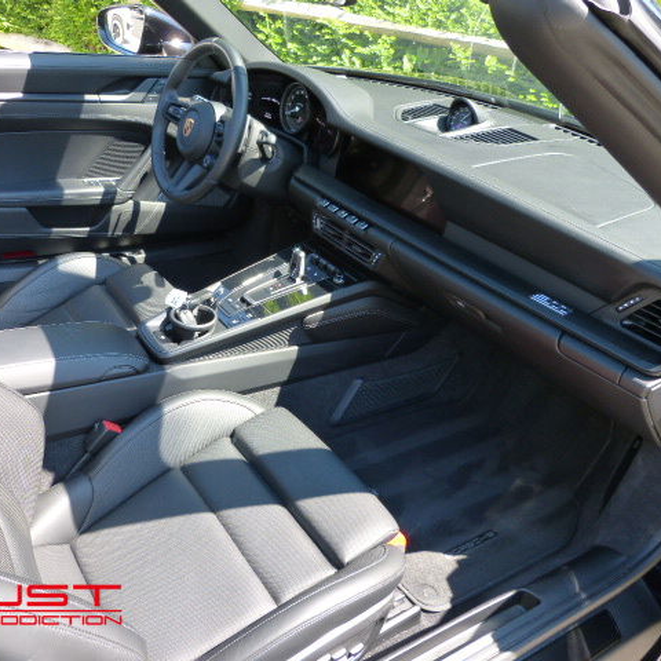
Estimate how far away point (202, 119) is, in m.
1.366
